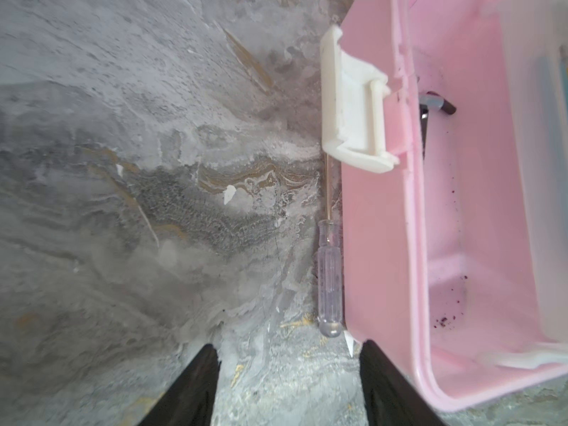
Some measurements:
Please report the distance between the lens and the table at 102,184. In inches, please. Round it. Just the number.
5
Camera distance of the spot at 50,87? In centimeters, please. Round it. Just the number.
13
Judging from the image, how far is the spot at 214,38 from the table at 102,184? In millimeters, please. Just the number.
119
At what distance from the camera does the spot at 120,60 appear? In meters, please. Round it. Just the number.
0.15
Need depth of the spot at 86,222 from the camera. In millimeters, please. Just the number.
130
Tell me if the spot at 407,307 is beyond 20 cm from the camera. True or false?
false
